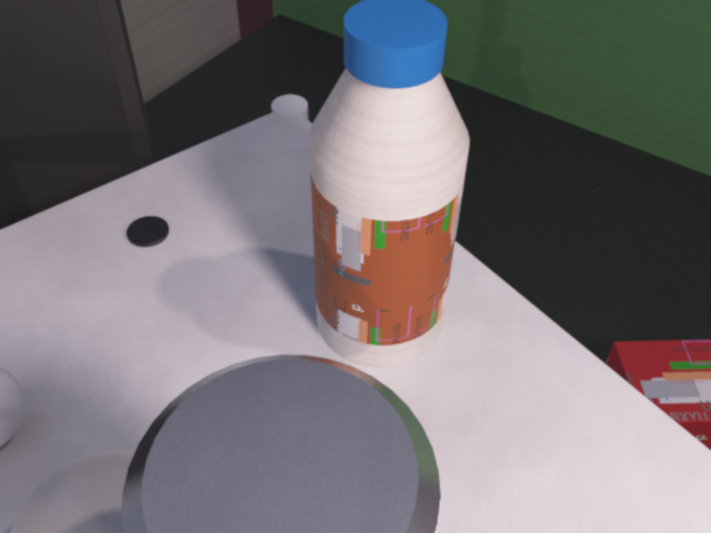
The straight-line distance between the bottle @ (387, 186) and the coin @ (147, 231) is 16 cm.
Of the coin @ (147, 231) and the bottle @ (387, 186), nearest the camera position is the bottle.
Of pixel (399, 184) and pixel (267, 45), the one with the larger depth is pixel (267, 45).
